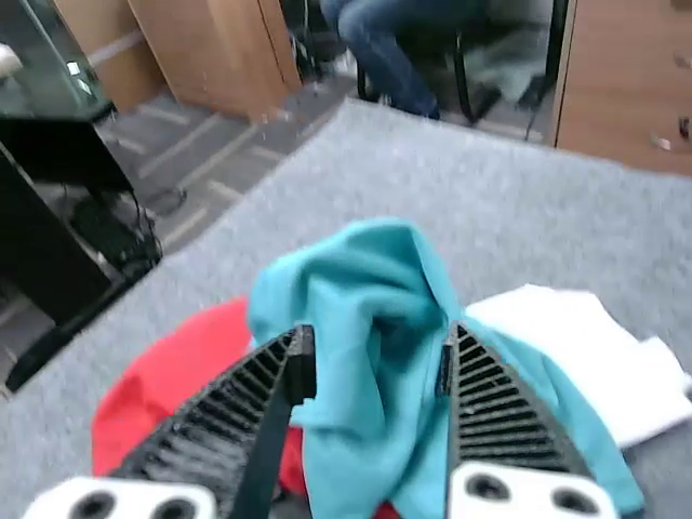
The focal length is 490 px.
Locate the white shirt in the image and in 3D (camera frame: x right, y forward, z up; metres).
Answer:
(583, 346), at (0.165, 0.325, -0.061)

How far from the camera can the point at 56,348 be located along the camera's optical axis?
4.748 ft

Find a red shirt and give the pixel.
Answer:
(163, 377)

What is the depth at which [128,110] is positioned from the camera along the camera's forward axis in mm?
2380

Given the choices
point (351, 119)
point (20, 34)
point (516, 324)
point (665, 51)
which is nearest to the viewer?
point (516, 324)

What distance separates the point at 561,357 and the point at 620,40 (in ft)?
2.855

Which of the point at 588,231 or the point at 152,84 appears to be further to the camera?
the point at 152,84

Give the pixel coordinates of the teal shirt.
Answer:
[369, 325]

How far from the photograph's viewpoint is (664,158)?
103.8 centimetres

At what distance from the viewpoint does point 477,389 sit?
101 millimetres

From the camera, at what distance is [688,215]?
380 mm

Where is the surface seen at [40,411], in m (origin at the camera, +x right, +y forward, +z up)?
(-0.259, 0.437, -0.139)

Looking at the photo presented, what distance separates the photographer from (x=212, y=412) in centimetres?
9.8

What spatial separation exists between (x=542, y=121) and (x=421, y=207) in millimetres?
1246

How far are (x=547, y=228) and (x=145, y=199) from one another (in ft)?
5.727

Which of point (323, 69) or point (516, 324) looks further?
point (323, 69)

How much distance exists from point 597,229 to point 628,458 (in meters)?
0.179

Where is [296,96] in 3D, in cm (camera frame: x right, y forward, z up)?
(-15.3, 209.7, 67.0)

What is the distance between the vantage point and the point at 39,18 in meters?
2.125

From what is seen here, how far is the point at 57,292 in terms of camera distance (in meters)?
1.413
